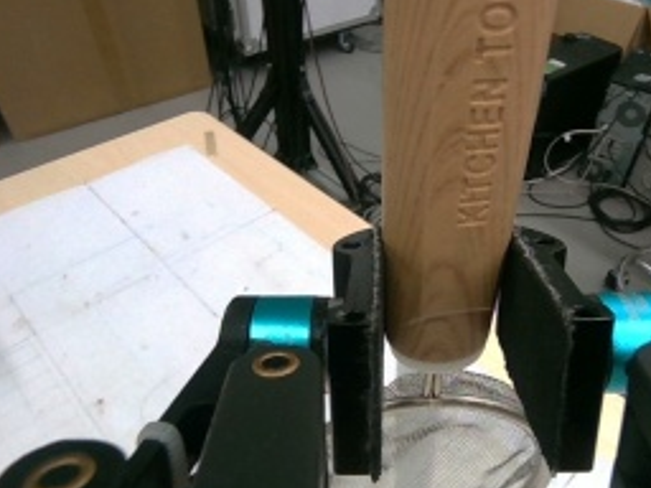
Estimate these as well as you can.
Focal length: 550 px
Who's closer to the camera, pixel (609, 8) or pixel (471, 92)? -> Pixel (471, 92).
How far does the wooden handle near (464, 102) lie from the point of view of this shot? -> Approx. 7.8 cm.
Estimate how far from the lens pixel (34, 174) is. -> Approx. 72.1 cm.
the depth at pixel (598, 265)? -> Approx. 146.7 cm.
